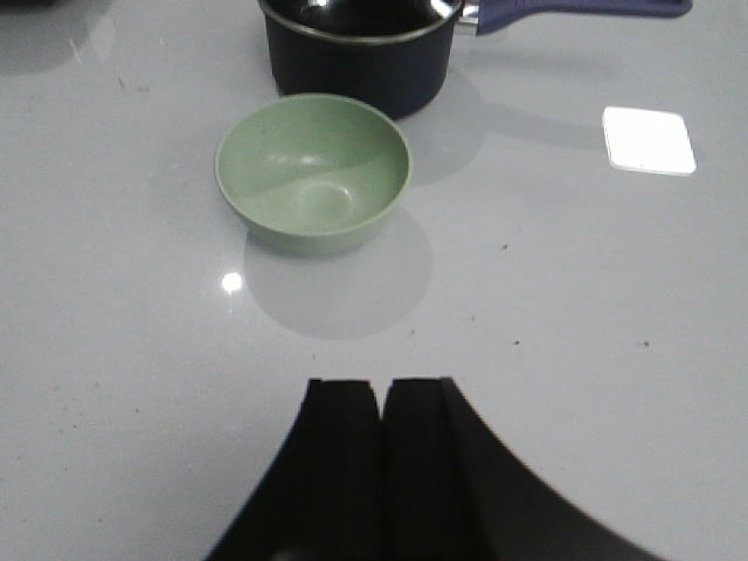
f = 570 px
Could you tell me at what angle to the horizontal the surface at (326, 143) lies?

About 83 deg.

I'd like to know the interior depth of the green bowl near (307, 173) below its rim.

About 5.4 cm.

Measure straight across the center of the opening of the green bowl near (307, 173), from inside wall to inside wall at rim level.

About 13.0 cm.

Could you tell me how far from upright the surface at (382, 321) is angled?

About 90 deg.

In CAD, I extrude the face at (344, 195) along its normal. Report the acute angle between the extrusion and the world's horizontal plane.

About 89 deg.

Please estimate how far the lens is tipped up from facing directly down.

About 33 deg.

